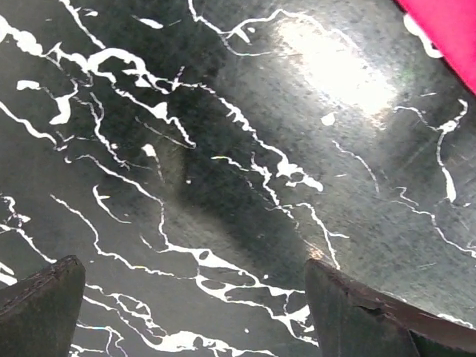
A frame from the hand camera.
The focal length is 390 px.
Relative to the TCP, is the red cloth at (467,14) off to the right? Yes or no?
Yes.
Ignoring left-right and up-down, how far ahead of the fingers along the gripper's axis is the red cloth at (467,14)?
0.093 metres from the fingertips.
